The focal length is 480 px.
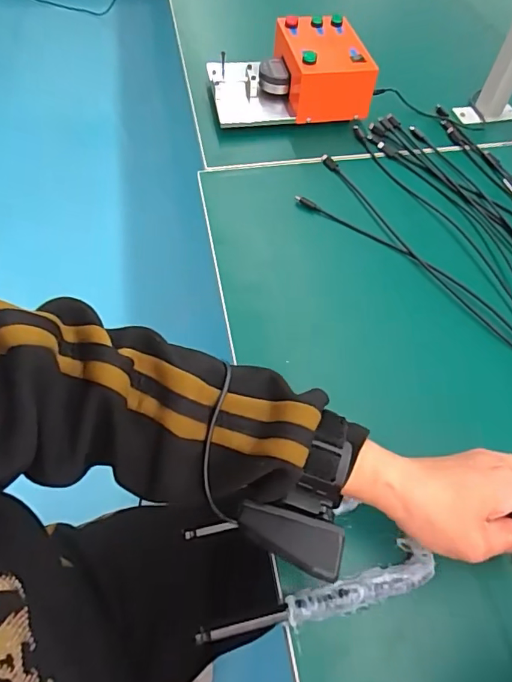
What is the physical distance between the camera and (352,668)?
363mm

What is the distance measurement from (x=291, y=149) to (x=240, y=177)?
9.3 cm

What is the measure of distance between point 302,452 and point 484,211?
43.2 centimetres

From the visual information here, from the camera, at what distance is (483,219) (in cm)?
55.7

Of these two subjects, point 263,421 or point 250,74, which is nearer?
point 263,421

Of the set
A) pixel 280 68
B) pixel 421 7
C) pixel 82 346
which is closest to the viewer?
pixel 82 346

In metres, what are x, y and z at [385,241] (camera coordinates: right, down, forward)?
(0.151, -0.118, 0.536)

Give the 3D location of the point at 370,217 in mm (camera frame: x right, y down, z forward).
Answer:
(139, -151, 551)

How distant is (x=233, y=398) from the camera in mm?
327

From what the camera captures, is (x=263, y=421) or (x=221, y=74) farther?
(x=221, y=74)

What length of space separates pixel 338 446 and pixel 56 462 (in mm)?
174

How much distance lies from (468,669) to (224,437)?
234mm

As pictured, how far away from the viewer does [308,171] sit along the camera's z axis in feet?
1.94

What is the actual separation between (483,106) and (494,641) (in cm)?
65.4

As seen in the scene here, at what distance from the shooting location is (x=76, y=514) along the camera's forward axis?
56.6cm

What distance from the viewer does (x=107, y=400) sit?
0.966 ft

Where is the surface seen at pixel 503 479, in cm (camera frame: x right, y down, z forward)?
(16.3, 8.7, 32.4)

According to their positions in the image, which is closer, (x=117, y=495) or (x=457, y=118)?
(x=117, y=495)

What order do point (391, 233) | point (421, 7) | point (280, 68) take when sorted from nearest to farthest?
point (391, 233) < point (280, 68) < point (421, 7)

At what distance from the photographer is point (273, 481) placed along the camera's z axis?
0.32 m

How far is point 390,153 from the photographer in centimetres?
61.6

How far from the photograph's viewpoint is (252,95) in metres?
0.63

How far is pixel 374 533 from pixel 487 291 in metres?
0.28
